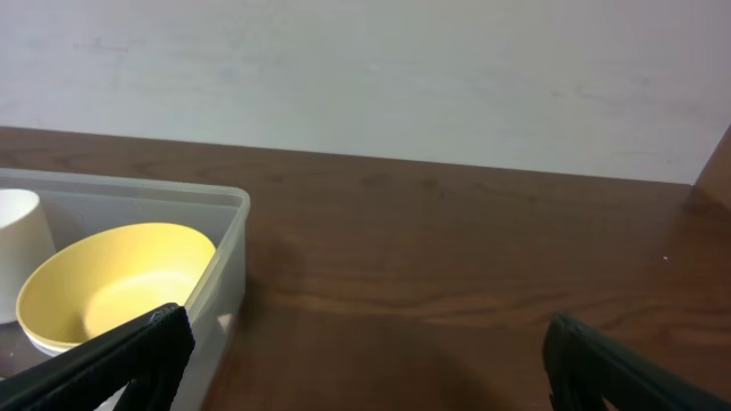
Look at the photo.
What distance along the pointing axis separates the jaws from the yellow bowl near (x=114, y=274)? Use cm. 16.1 cm
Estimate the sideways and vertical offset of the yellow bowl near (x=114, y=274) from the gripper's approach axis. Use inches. left 7.5 in, down 3.7 in
